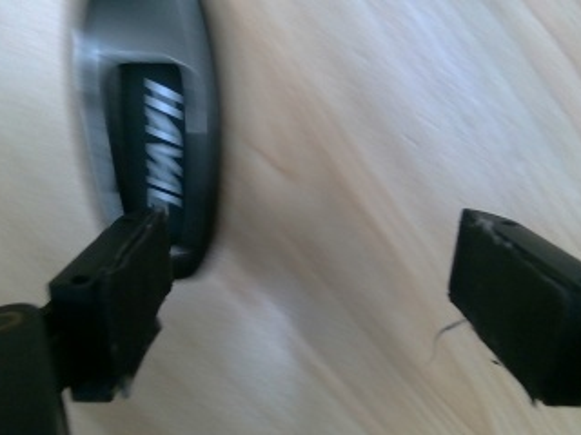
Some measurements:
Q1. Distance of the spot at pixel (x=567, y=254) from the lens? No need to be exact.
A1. 3 in

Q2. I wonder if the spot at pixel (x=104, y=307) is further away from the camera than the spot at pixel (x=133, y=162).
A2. nope

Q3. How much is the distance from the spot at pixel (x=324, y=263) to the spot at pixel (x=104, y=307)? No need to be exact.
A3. 4 in

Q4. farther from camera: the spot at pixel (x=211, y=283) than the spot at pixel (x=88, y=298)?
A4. yep

